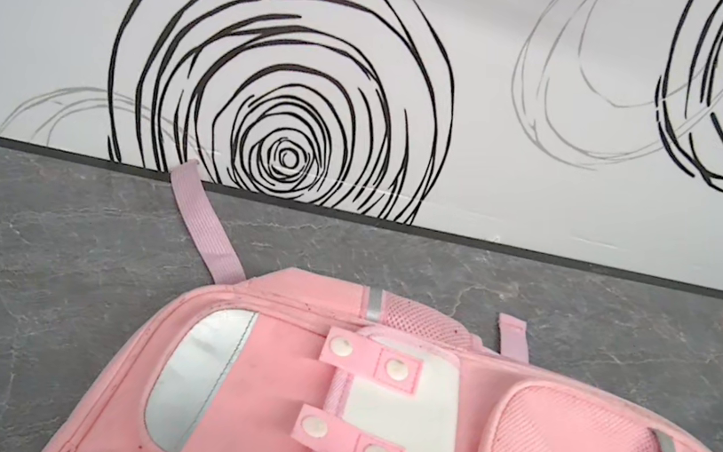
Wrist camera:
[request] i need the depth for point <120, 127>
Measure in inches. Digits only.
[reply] 21.5
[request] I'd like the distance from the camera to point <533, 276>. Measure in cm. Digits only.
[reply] 61.6
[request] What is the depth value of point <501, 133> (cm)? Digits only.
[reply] 60.9
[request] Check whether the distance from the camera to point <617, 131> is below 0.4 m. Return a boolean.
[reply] False
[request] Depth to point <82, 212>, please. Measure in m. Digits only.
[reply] 0.466
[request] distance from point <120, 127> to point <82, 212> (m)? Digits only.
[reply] 0.107
